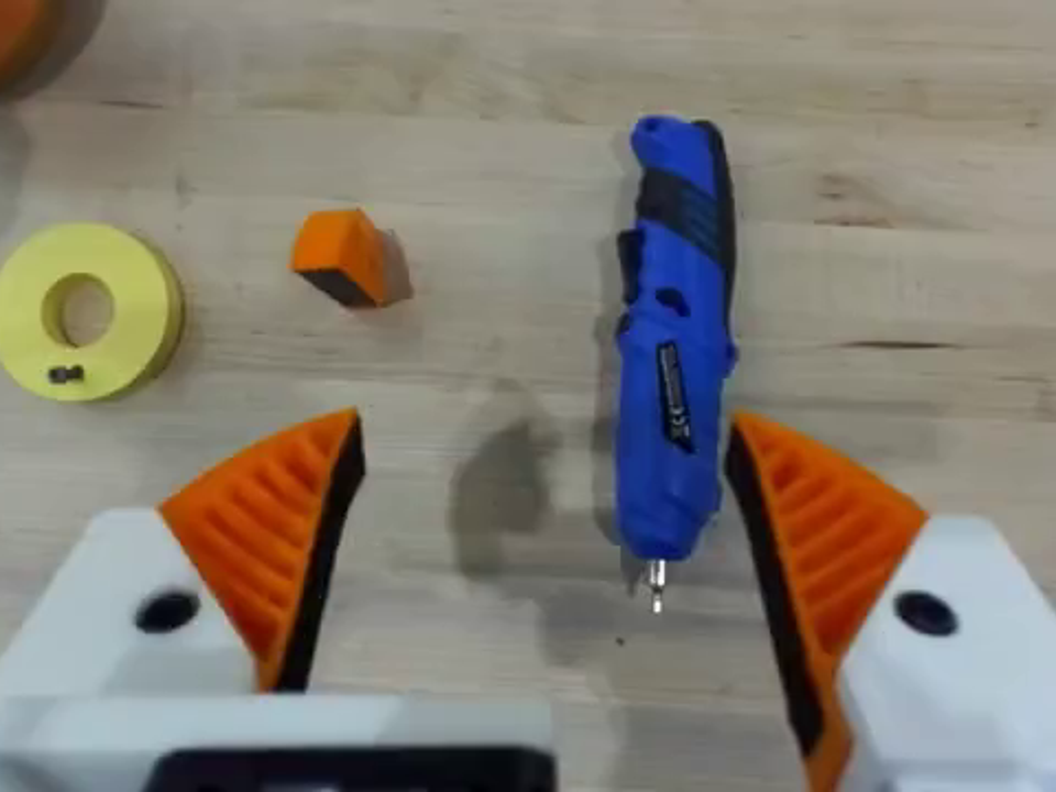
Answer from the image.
Across, is the blue screwdriver near x=678, y=243 bigger than 3 centimeters?
(1) Yes (2) No
Answer: 1
Measure the blue screwdriver near x=678, y=243 for me, longest side.
(1) 10.4 centimeters (2) 19.9 centimeters
Answer: 2
What's the camera depth reading for the small dark screw near x=67, y=372?
(1) 21.6 centimeters (2) 38.1 centimeters
Answer: 2
